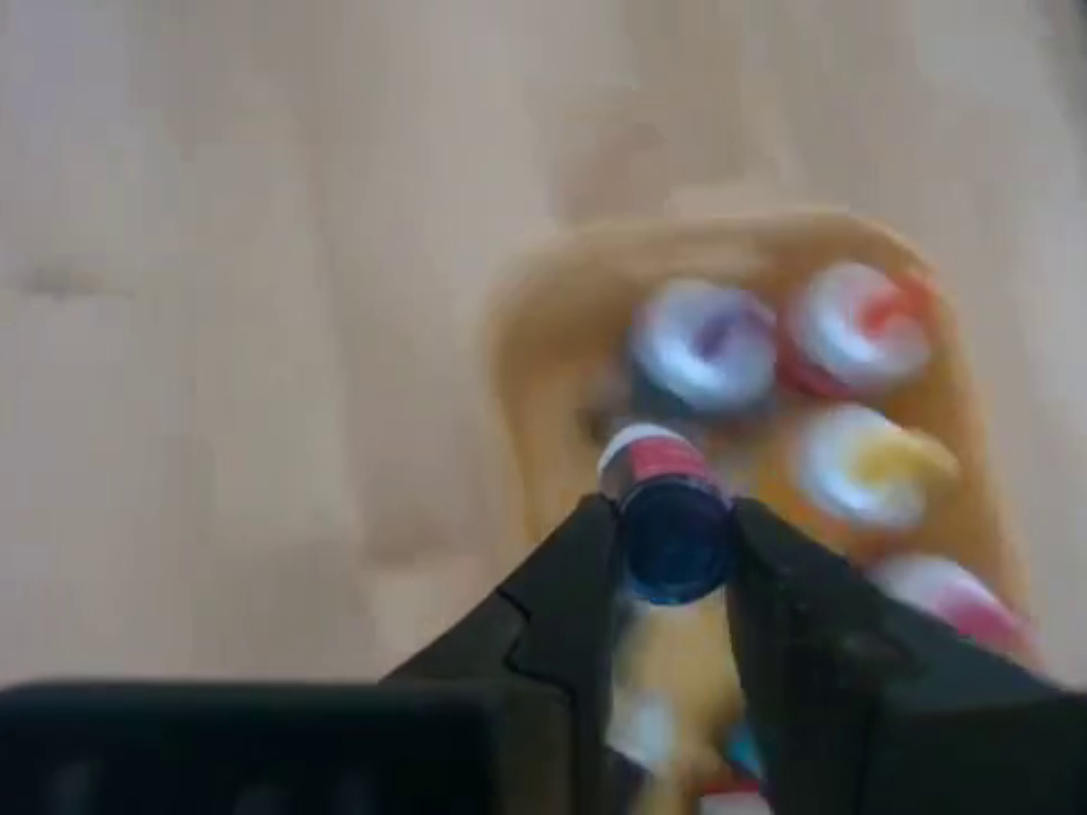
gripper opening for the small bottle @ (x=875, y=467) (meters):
0.037
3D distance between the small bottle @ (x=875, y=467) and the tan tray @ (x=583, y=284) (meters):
0.098
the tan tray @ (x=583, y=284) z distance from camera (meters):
0.222
